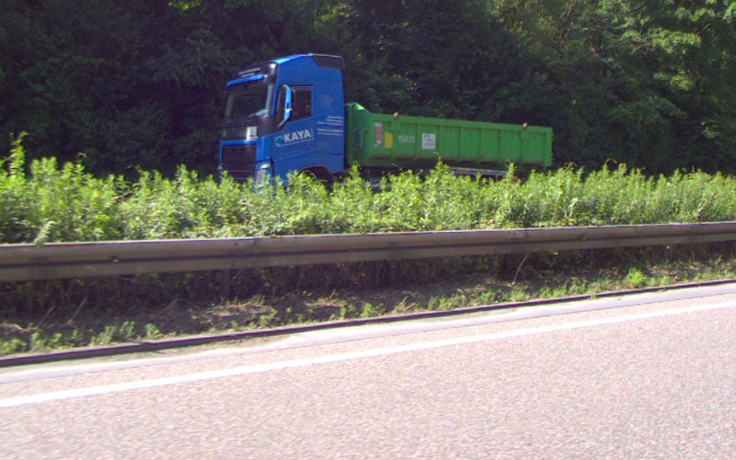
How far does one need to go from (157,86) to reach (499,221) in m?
20.4

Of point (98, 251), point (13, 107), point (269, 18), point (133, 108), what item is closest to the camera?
point (98, 251)

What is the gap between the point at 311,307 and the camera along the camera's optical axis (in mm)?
7492

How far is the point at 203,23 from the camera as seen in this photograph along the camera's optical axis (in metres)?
25.4

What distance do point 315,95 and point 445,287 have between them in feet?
36.7

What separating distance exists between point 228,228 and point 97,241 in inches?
60.3

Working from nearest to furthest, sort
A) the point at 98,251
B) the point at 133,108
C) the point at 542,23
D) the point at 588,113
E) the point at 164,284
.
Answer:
the point at 98,251 → the point at 164,284 → the point at 133,108 → the point at 542,23 → the point at 588,113

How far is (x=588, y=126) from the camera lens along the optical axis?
38.3m

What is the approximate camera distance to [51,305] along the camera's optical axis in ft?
21.9

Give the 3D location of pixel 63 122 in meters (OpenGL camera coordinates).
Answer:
(-9.82, 3.32, -22.29)

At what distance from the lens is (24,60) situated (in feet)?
70.0

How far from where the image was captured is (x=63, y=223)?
261 inches

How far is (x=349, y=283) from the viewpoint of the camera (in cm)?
845

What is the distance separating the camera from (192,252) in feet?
22.9

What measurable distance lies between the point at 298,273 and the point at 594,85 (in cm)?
3367

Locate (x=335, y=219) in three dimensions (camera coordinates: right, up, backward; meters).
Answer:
(-0.38, 0.12, -8.34)

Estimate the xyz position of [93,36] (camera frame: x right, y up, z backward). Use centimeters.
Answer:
(-957, 645, -2395)

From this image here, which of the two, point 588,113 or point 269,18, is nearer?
point 269,18

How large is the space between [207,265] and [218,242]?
23 centimetres

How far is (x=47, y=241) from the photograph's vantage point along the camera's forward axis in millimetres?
6333

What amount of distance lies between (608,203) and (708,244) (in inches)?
118

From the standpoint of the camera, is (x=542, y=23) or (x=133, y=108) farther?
(x=542, y=23)

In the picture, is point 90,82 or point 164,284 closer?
point 164,284
